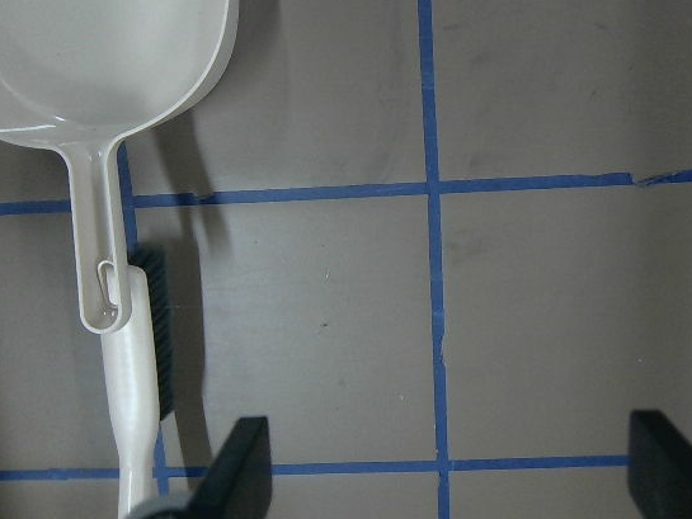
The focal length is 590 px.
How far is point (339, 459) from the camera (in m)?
0.49
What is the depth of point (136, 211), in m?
0.47
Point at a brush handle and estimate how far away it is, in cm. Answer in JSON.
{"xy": [128, 348], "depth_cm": 42.5}
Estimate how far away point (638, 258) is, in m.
0.46
